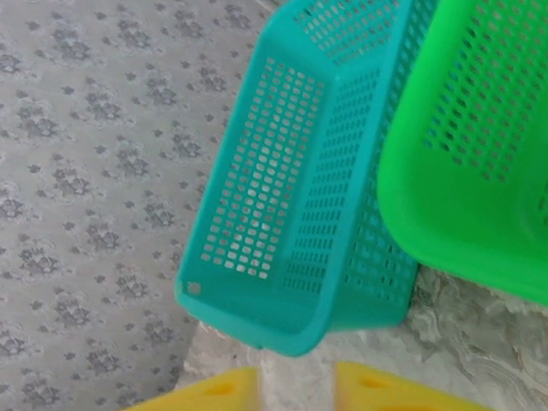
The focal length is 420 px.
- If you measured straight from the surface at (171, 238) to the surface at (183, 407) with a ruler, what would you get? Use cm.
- about 61.0 cm
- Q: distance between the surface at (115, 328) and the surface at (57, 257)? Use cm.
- about 13.4 cm
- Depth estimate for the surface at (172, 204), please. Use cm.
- about 66.3 cm
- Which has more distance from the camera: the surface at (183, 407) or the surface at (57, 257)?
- the surface at (57, 257)
